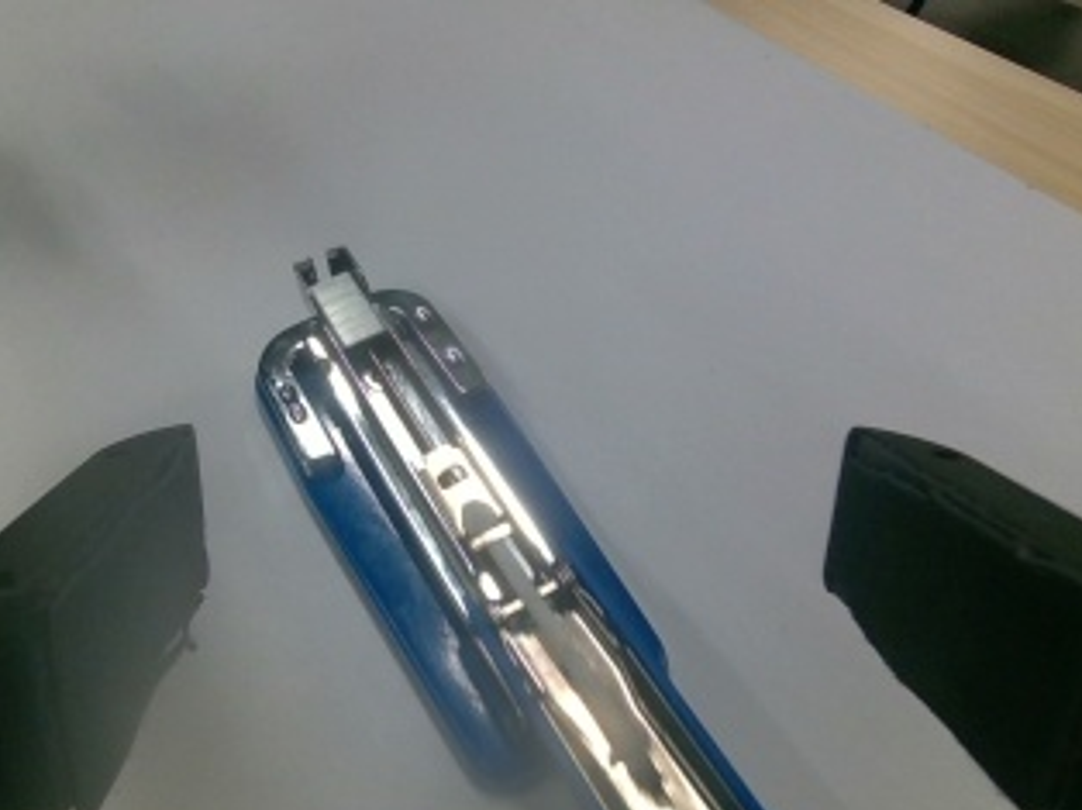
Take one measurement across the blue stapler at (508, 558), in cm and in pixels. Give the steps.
Actual size ≈ 5.1 cm
Edges: (387, 633), (578, 516)
Apparent size = sqrt((578 - 387)^2 + (633 - 516)^2) = 224 px
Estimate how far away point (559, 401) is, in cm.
21.2
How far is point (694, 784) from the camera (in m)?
0.124
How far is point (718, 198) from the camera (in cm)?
25.7
